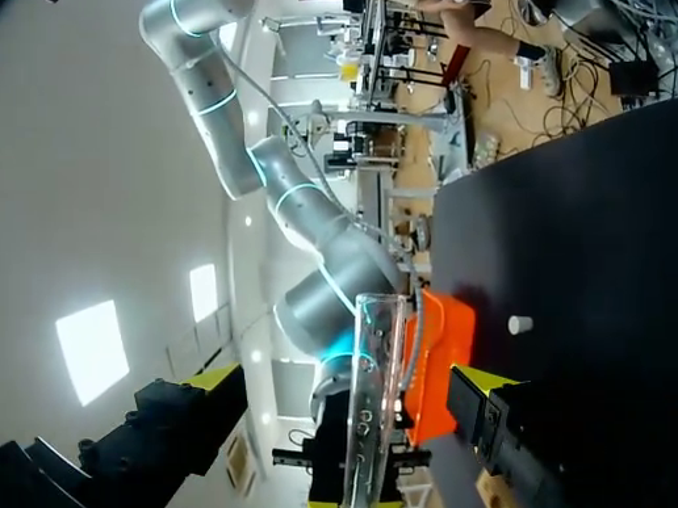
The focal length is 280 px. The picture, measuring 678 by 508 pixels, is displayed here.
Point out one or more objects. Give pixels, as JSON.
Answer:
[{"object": "tube", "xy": [371, 412]}]

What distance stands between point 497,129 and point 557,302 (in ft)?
5.536

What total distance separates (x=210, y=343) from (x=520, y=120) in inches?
146.79

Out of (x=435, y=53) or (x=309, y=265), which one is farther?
(x=309, y=265)

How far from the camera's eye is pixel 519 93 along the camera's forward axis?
1.143m

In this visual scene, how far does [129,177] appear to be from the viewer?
1693mm

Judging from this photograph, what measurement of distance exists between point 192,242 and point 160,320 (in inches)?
39.35

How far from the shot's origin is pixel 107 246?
149.0 cm

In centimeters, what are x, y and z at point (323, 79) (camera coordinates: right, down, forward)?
(-33.1, -365.3, 500.0)

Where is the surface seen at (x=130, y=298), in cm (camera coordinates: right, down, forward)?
(-165.2, 33.0, 174.0)

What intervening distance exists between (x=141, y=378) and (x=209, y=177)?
244.1 cm

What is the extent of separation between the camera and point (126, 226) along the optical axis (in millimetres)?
1714

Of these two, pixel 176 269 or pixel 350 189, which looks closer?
pixel 176 269

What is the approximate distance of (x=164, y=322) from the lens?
86.22 inches

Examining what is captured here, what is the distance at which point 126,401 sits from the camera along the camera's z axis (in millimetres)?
1455

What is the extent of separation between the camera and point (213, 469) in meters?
2.448

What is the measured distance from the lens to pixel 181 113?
2.310 m

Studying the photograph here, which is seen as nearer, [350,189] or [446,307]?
[446,307]
